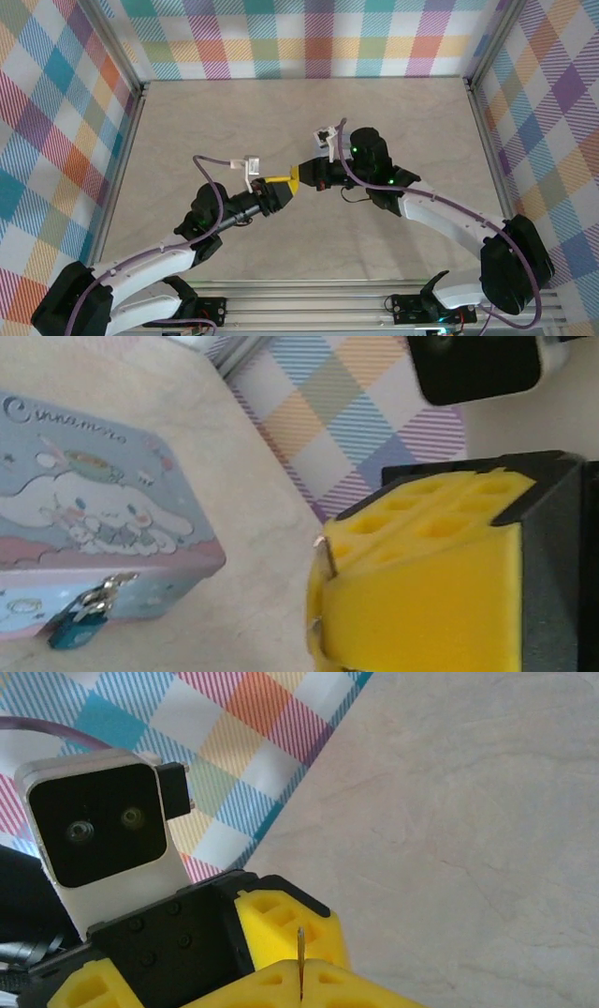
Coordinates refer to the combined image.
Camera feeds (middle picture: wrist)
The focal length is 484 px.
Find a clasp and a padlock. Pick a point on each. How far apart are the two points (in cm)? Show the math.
Clasp: pixel (102, 596), depth ~ 28.3 cm
Padlock: pixel (71, 631), depth ~ 28.2 cm
Difference across the image ~ 2.7 cm
Depth difference = 28.3 - 28.2 = 0.1 cm
Straight-line distance = sqrt(difference across the image**2 + depth difference**2) = sqrt(2.7**2 + 0.1**2) = 2.7 cm
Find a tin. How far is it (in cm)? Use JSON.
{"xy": [89, 519], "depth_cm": 27.2}
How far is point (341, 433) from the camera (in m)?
0.798
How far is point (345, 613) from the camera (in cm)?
8.5
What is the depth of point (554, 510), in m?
0.102
